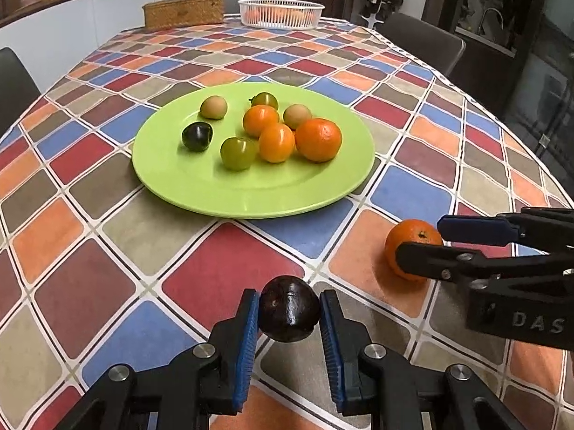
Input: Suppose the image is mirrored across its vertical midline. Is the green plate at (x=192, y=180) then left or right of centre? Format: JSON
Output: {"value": "right"}
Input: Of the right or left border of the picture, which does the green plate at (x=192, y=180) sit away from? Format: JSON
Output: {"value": "right"}
